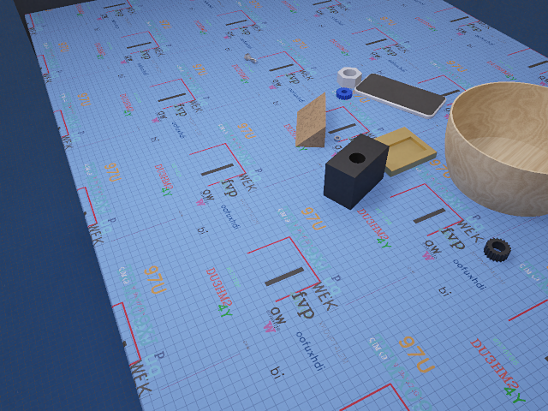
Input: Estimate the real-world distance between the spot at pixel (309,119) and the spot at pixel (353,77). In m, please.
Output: 0.15
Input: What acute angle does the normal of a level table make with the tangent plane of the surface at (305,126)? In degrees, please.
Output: 48
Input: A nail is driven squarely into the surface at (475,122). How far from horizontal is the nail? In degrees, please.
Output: 15
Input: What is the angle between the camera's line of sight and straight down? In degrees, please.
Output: 44
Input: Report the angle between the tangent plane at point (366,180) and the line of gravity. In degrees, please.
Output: 0
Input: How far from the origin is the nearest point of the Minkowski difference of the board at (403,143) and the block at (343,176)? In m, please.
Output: 0.01
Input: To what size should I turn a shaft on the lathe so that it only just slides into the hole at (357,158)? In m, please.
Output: 0.02
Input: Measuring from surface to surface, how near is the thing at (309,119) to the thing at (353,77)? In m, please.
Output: 0.08
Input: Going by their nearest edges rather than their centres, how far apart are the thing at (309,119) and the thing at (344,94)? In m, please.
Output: 0.05
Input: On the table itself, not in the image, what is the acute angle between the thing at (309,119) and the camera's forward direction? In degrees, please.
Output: 5
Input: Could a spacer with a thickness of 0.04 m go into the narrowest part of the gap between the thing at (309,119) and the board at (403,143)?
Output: Yes
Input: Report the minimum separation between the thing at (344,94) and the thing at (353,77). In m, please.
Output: 0.01
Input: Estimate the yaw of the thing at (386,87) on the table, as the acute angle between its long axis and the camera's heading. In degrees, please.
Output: 53
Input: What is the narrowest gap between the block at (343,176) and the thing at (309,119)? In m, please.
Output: 0.06
